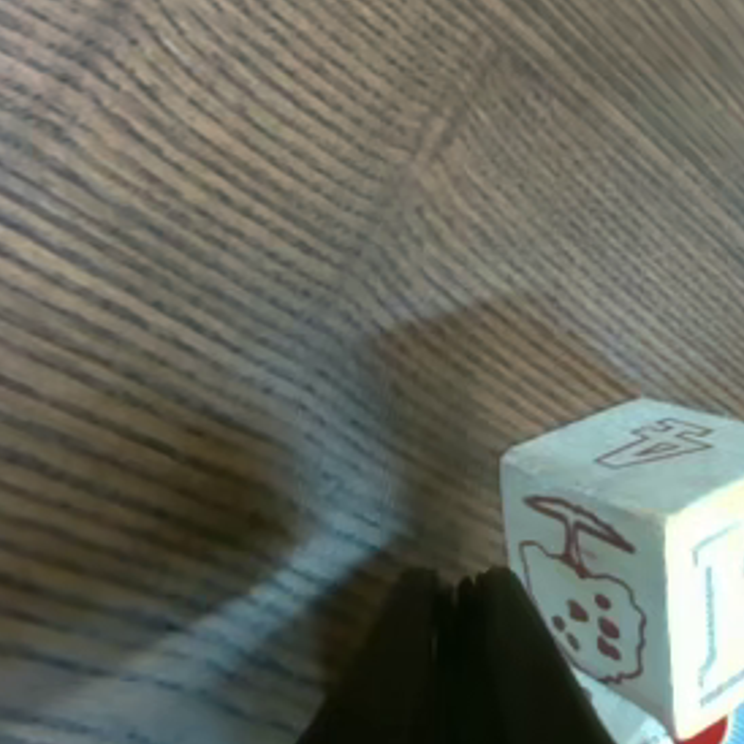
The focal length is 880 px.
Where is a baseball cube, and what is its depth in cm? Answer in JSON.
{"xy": [663, 492], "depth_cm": 10.2}
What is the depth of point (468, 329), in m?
0.12
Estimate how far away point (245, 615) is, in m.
0.10
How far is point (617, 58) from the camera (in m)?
0.13
